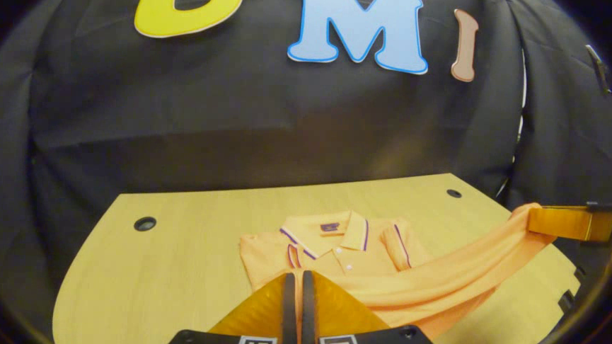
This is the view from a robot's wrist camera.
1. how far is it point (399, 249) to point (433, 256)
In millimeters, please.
97mm
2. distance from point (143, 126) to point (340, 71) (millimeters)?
525mm
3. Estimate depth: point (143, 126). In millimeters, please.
457mm
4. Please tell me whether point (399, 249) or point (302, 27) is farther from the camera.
point (302, 27)
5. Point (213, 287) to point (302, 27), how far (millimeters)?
638mm
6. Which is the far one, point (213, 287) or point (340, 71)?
point (340, 71)
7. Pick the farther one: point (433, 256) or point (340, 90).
point (340, 90)
